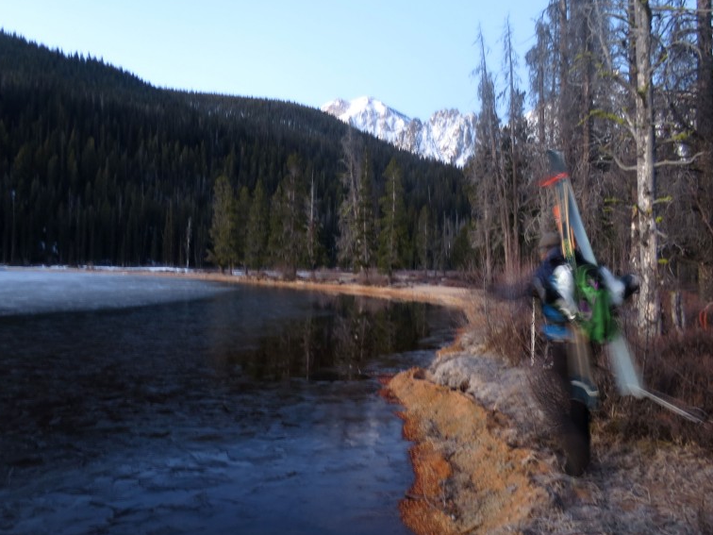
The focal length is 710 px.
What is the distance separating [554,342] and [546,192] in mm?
13126

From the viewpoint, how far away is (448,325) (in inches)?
1102

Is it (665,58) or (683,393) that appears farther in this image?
(665,58)

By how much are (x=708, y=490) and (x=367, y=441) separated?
17.5 feet

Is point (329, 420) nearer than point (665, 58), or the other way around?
point (665, 58)

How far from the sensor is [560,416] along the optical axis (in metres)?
6.63

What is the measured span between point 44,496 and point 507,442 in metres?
5.13

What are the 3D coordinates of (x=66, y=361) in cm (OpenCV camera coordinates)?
(-669, 216, 1671)

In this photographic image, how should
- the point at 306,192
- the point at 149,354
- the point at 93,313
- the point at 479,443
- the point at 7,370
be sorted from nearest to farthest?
1. the point at 479,443
2. the point at 7,370
3. the point at 149,354
4. the point at 93,313
5. the point at 306,192

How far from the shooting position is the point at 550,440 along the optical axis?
723 centimetres

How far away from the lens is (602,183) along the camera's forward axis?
14683 millimetres

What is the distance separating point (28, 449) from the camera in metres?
9.77

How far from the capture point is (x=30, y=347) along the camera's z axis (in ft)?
62.1

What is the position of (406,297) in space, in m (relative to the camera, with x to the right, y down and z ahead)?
(3.09, 1.85, 43.99)

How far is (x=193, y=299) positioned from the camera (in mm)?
39707

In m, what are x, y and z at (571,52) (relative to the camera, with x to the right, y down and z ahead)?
(5.87, -5.88, 18.85)

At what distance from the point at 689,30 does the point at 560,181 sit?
4.77m

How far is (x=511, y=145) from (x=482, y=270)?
11.3 metres

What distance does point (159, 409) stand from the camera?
40.1ft

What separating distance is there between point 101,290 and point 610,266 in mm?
40259

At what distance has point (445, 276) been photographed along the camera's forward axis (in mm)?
57120

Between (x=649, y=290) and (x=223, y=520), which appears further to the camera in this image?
(x=649, y=290)

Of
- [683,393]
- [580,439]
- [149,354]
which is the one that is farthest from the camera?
[149,354]
